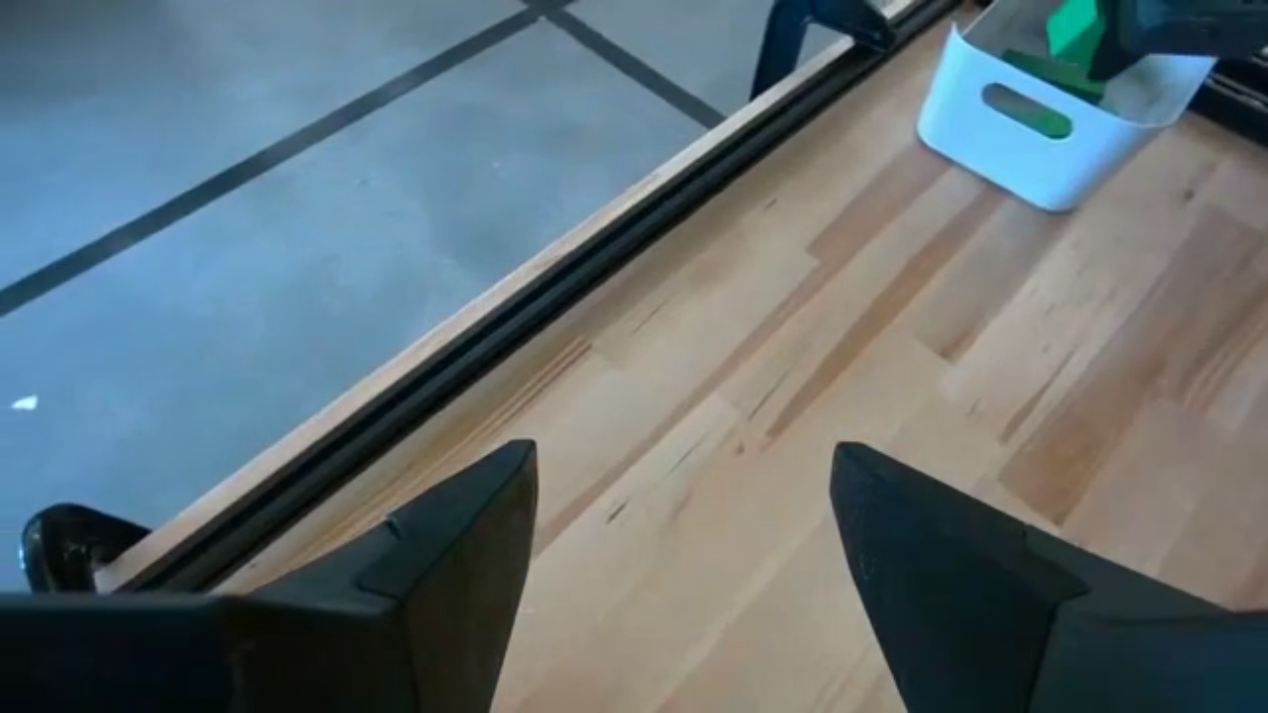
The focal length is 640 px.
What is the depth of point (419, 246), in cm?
150.8
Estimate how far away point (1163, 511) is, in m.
0.334
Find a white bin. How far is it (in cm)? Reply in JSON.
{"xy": [1051, 169], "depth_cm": 41.2}
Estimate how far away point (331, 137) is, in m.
1.686
